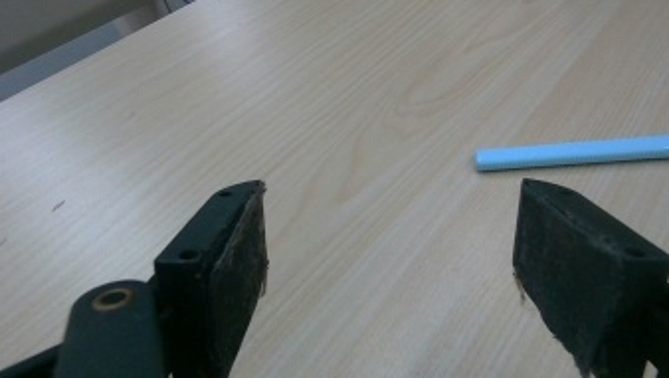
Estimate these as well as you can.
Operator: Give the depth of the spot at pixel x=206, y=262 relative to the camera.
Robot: 7.0 cm
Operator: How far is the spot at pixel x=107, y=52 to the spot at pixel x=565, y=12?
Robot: 41.1 cm
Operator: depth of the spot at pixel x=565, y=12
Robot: 30.9 cm
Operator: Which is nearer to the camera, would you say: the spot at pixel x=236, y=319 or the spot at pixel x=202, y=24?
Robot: the spot at pixel x=236, y=319
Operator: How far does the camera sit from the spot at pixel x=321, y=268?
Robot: 19.4 cm
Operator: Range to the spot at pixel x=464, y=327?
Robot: 16.0 cm
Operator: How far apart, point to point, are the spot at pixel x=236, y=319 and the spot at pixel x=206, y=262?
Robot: 1.7 cm
